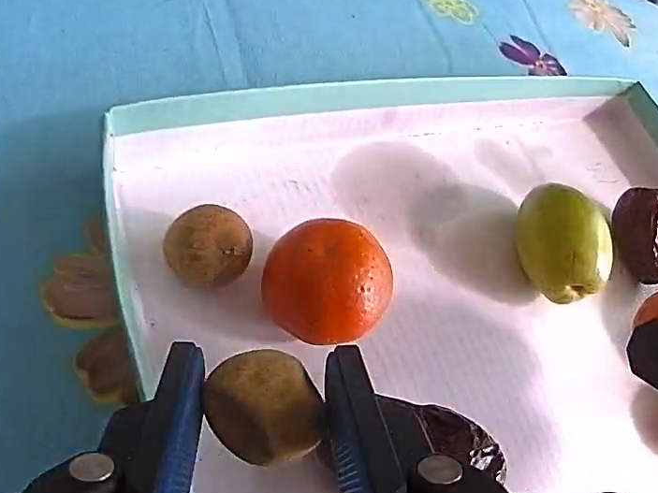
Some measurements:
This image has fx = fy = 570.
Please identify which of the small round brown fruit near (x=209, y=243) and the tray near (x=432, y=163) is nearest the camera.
small round brown fruit
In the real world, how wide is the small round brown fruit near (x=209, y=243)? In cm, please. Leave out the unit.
2.6
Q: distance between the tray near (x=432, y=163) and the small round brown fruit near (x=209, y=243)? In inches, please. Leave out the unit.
4.5
